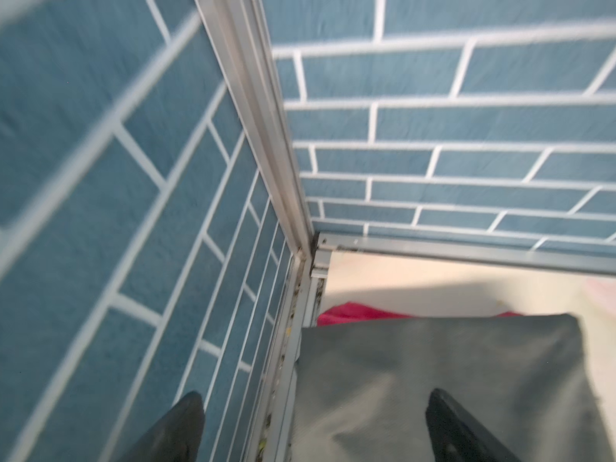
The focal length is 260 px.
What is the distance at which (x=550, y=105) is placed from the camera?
20.3 cm

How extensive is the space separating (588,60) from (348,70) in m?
0.161

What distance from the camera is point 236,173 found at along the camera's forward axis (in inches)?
9.34

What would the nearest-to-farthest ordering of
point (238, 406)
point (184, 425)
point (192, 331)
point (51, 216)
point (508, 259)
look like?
point (184, 425) < point (51, 216) < point (192, 331) < point (238, 406) < point (508, 259)

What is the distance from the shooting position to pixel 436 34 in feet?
0.616

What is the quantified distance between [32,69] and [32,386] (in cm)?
10.9

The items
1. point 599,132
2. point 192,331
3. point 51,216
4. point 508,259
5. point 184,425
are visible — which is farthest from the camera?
point 508,259

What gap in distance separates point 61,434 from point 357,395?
18.5 centimetres

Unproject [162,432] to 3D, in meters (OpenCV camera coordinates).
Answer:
(-0.041, 0.053, 0.069)

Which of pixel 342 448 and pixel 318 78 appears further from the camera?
pixel 318 78

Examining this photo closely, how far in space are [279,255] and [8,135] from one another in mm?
277

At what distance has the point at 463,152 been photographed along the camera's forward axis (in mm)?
250

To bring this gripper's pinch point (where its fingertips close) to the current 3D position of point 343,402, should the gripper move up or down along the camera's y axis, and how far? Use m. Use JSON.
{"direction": "down", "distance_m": 0.075}

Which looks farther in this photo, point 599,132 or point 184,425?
point 599,132

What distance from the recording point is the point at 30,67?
10.0cm

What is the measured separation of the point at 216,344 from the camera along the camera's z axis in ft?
0.713

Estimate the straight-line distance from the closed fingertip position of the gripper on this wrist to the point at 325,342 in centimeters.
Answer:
15.8

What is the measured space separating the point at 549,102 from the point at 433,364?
0.709 ft

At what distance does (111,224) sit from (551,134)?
0.321 m

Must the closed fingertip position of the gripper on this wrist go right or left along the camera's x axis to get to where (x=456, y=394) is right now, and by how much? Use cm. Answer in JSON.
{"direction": "right", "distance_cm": 12.4}

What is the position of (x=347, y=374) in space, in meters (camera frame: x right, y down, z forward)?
(0.034, 0.118, 0.216)

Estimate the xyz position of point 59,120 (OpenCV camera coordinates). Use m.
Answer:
(-0.097, -0.040, 0.107)

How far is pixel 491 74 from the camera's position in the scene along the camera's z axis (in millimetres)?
197

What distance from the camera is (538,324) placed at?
0.221 meters

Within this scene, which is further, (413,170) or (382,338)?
(413,170)

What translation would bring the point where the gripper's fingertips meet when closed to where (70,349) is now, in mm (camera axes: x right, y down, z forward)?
(-102, -11, 19)

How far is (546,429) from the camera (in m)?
0.182
